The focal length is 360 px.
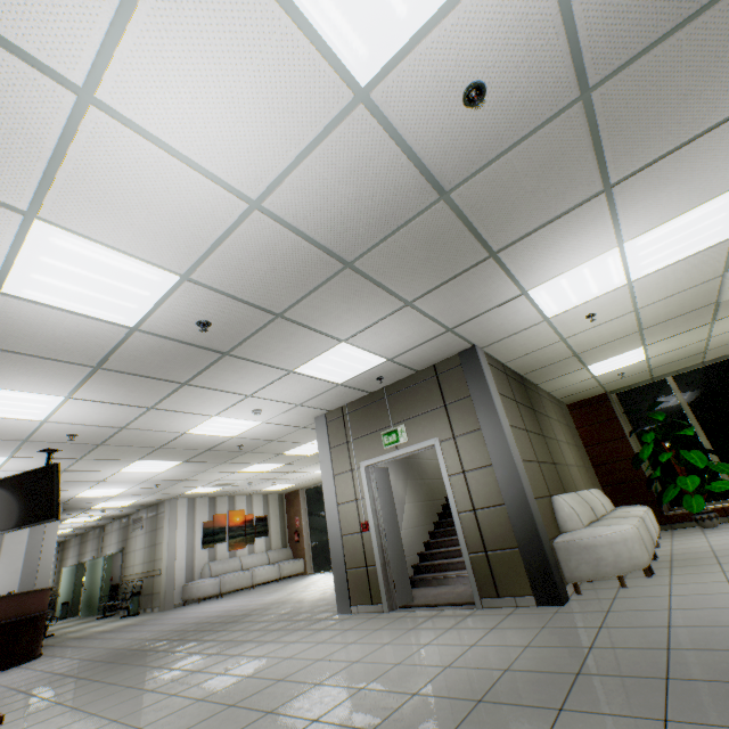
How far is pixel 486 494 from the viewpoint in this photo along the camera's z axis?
4.81 metres

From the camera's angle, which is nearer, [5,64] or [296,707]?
[5,64]

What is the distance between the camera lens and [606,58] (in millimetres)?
2098

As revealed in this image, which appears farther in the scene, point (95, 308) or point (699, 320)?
point (699, 320)

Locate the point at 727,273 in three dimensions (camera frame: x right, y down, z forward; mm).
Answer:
(4673, -1166, 4695)

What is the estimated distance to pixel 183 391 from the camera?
5094mm

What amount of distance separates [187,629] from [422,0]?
9.48 m

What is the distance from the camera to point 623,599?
12.5 ft

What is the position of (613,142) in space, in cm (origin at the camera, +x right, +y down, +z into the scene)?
(179, -159, 262)

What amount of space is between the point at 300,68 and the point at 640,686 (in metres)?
3.96

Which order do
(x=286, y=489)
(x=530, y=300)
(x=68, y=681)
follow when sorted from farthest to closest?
(x=286, y=489) → (x=68, y=681) → (x=530, y=300)

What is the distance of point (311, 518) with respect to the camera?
1520cm

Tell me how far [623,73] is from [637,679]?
368 cm

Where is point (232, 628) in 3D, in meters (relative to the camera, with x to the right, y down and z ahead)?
(-2.28, 4.58, 6.33)

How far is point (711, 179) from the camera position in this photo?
3125 mm

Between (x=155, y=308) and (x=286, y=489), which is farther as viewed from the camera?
(x=286, y=489)

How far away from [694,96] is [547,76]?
44.9 inches

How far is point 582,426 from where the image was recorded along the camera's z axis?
31.7 ft

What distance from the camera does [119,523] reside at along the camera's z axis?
14805 millimetres

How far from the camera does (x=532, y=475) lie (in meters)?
5.10

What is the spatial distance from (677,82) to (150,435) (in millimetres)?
7769

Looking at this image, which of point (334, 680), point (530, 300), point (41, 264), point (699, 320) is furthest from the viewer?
point (699, 320)

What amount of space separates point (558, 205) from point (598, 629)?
144 inches
